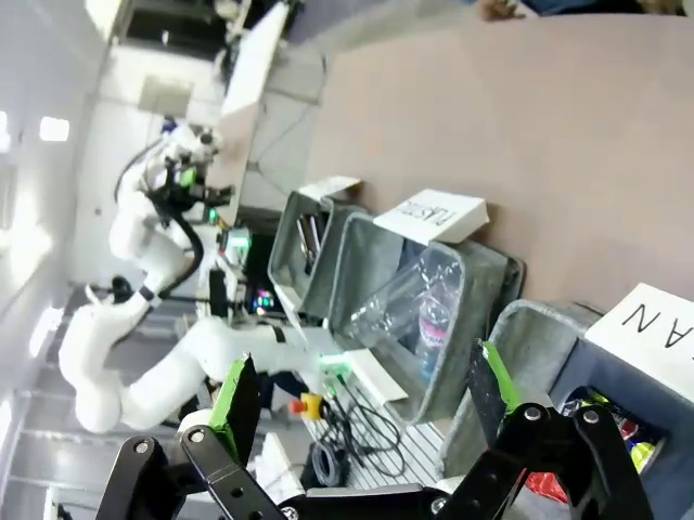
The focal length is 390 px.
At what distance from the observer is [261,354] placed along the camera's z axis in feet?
3.065

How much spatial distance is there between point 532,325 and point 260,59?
6.378 ft

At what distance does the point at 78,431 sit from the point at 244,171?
286.9 cm

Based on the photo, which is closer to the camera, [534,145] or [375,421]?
[534,145]

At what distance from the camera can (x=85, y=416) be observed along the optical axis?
71.4 centimetres

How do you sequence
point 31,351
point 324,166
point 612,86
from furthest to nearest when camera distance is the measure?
point 31,351 > point 324,166 > point 612,86

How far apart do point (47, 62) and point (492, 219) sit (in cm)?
411.6

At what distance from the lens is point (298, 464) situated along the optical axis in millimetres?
1101

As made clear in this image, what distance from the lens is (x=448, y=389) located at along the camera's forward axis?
441 millimetres

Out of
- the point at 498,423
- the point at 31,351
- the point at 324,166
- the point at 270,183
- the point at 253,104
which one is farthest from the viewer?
the point at 31,351

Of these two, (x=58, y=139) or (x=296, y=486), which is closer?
(x=296, y=486)

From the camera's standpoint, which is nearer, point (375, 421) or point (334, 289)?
point (334, 289)

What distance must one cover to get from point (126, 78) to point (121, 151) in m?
1.052

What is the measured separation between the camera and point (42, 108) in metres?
2.779

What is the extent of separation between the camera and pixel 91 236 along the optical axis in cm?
469.6

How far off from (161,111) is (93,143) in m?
1.061

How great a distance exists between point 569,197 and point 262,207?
7.251 ft

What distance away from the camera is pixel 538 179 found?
0.432m

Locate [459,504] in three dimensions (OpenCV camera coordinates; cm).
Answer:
(2.4, 5.1, 7.1)

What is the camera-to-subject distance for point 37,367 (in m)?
3.128

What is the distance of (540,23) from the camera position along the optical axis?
16.44 inches

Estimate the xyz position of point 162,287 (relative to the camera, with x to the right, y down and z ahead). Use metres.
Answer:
(-0.430, 0.047, 0.847)

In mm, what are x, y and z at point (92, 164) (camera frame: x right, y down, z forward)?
(-3497, -1415, 4502)
